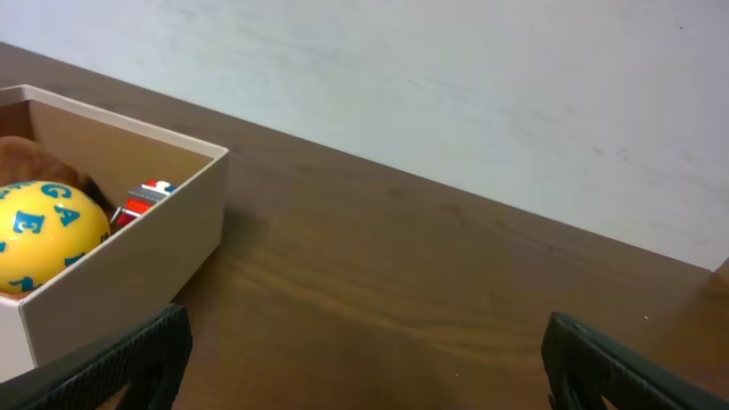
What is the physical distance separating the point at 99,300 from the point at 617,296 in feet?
1.783

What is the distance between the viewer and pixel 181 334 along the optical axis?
0.092 m

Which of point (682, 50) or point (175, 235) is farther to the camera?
point (682, 50)

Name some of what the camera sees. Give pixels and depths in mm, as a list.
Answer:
- ball (41, 228): 188 mm

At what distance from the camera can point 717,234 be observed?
0.586 m

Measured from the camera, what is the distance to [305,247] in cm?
38.7

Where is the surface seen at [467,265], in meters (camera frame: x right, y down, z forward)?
(0.126, 0.074, 0.437)

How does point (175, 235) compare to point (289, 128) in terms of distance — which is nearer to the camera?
point (175, 235)

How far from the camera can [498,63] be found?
52.0 cm

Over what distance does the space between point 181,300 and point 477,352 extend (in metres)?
0.254

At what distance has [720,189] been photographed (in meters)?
0.553

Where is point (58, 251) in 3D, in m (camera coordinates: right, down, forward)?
(-0.158, 0.025, 0.191)

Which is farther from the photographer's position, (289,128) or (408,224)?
(289,128)

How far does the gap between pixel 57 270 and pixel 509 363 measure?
0.337m

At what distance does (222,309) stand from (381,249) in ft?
0.604

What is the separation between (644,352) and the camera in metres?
0.387

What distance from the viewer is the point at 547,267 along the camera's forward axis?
1.585ft

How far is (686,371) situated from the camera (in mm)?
377
